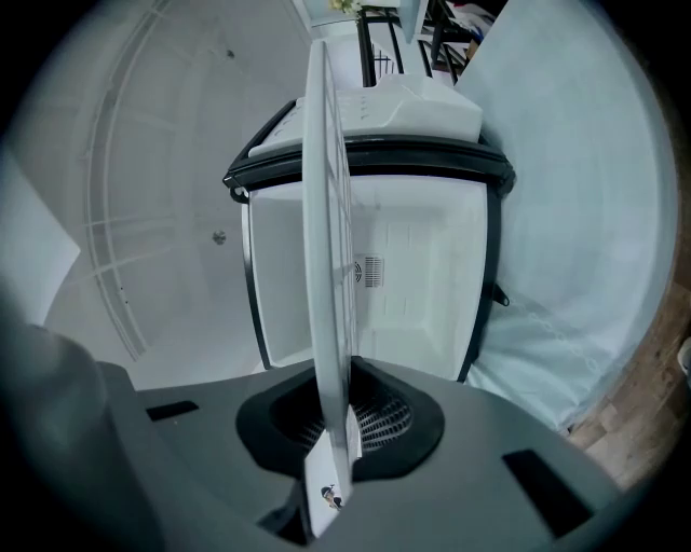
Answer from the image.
The camera sees the fridge at [371, 232] at a depth of 42.9 cm.
The camera sees the spot at [213, 286] at a depth of 203.4 cm.
The camera sees the spot at [214, 223] at a depth of 189.9 cm.
The camera sees the spot at [466, 268] at a depth of 26.0 cm.
The camera sees the spot at [292, 336] at a depth of 39.4 cm.
The camera sees the spot at [460, 223] at a depth of 27.1 cm.
The straight-line distance between the spot at [214, 223] and the fridge at [371, 232] is 254.8 cm.
